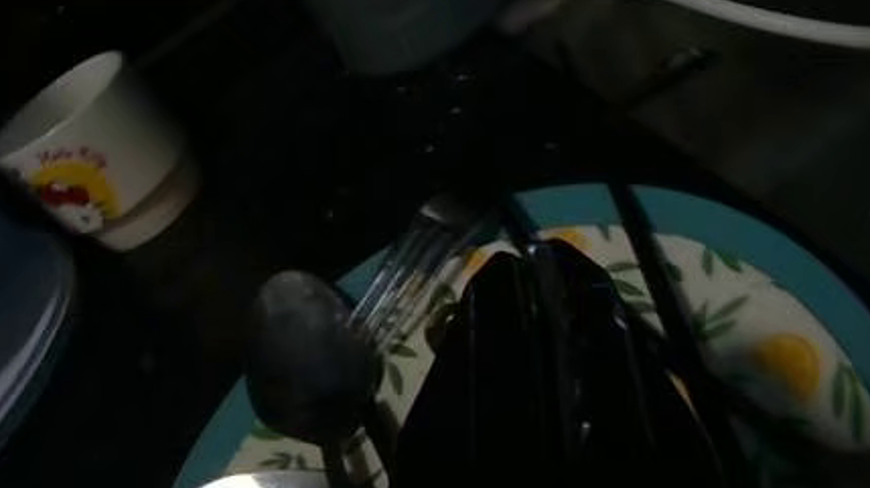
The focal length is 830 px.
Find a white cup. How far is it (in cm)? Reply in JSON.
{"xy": [88, 150], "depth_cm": 40.2}
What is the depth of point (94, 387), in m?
0.372
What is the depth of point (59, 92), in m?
0.449
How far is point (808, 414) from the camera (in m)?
0.194
